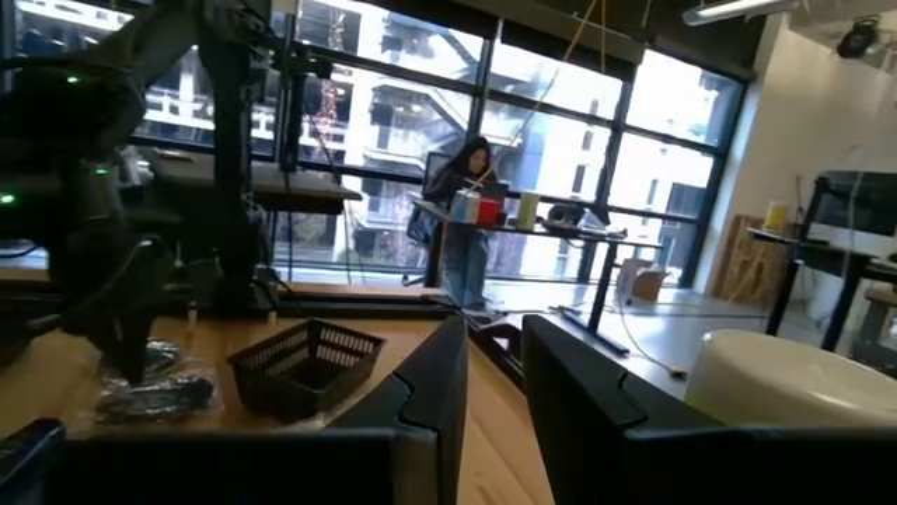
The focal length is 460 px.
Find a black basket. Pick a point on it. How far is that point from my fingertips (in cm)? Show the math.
Where the fingertips would meet: at (501, 330), depth: about 10.9 cm
Black basket: at (303, 369), depth: about 56.0 cm
Forward = object depth - fingertip depth = 56.0 - 10.9 = 45.1 cm
Right of the fingertips: about -20.1 cm
Down from the fingertips: about 12.6 cm
Distance = sqrt(forward^2 + right^2 + down^2) = sqrt(45.1^2 + (-20.1)^2 + 12.6^2) = 51.0 cm
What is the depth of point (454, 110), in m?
3.624
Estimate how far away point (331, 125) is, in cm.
333.5
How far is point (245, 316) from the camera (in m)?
0.683
